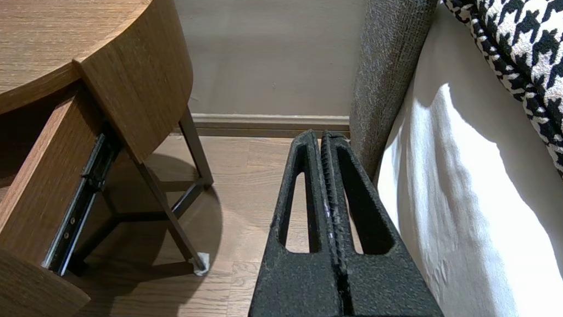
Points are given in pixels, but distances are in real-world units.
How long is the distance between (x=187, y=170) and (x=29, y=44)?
0.80 metres

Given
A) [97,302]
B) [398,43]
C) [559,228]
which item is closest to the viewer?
[559,228]

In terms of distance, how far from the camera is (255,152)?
1.20 m

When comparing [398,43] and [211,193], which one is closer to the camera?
[398,43]

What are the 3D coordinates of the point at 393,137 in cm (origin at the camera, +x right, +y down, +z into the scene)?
(14.6, -2.8, 45.1)

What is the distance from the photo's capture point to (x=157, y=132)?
0.42m

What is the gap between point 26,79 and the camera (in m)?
0.29

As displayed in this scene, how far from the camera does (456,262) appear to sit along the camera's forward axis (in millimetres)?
312

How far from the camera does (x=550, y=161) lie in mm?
226

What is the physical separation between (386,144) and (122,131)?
0.33m

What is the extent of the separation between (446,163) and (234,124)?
92.2 centimetres

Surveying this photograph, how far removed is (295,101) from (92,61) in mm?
761

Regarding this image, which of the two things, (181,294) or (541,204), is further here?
(181,294)

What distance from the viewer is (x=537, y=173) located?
0.23 metres

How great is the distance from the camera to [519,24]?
0.22 metres

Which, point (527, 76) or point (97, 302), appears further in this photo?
point (97, 302)

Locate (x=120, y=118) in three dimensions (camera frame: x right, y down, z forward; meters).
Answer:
(-0.165, -0.041, 0.358)

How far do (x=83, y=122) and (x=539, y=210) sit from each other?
38.2 cm

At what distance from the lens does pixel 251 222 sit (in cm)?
100.4

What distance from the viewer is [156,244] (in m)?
0.97

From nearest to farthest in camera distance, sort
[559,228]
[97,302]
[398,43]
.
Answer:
[559,228] < [398,43] < [97,302]

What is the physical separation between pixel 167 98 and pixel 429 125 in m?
0.29

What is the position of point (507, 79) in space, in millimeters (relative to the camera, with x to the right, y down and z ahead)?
(150, -52, 228)
